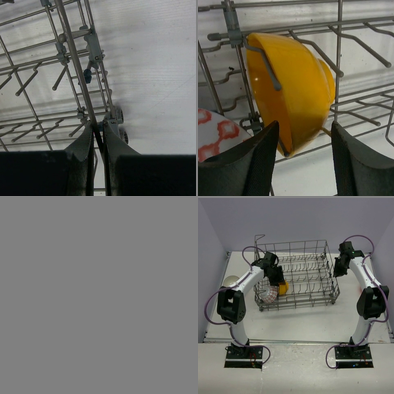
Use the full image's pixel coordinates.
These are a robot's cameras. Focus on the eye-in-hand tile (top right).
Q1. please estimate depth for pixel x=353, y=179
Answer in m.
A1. 0.073m, roughly.

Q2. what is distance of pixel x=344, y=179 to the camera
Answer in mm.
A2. It's roughly 89mm from the lens.

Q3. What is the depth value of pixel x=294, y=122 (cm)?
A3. Somewhere near 12.9cm.

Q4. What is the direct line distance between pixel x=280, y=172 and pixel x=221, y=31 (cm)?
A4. Straight line: 23.5cm.

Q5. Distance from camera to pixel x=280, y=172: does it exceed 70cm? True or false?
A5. false

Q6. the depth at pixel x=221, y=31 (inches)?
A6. 7.8in, roughly.

